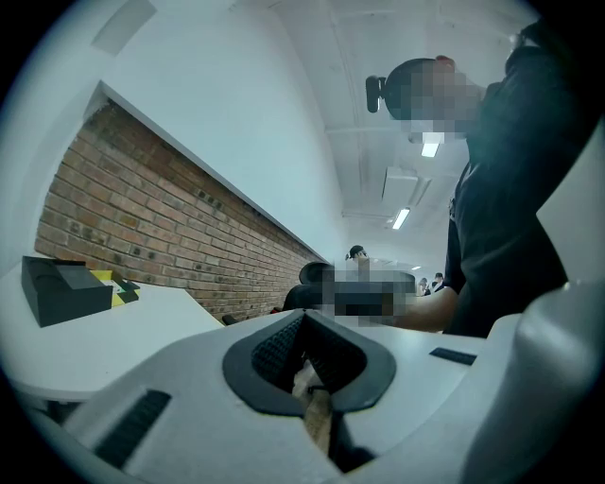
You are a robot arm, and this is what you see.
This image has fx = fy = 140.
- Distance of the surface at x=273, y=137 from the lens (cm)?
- 98.3 centimeters
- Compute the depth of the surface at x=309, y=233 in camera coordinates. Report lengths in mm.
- 1904 millimeters
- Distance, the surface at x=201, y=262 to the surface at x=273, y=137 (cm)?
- 105.4 centimeters
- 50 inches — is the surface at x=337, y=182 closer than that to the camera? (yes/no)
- no
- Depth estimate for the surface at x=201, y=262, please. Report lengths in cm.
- 78.4 centimeters
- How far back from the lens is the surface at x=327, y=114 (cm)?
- 165.7 centimeters
